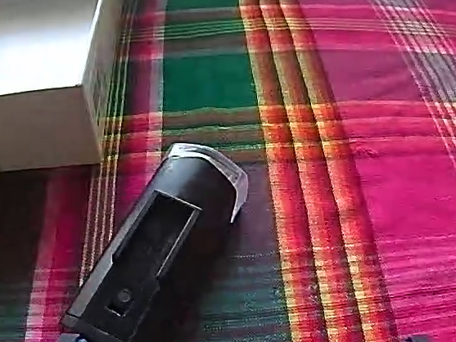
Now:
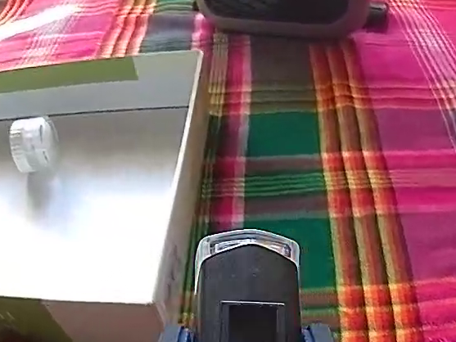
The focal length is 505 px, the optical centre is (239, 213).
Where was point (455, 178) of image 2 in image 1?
[373, 26]
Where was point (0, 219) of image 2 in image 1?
out of view
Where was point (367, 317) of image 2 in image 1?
[291, 130]
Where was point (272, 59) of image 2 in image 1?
out of view
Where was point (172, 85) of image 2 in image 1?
out of view
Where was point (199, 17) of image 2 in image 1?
out of view
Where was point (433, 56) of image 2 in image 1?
out of view
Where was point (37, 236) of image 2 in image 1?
out of view
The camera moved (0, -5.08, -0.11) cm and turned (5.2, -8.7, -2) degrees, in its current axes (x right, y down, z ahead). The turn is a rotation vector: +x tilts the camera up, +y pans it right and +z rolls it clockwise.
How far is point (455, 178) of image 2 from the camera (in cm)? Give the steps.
Same point in image 1: (373, 26)
Lens distortion: too large to triangulate
Depth by eye ~ 22.3 cm
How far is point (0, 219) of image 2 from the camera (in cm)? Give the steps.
Same point in image 1: out of view, so can't triangulate
Depth by eye ~ 22.6 cm
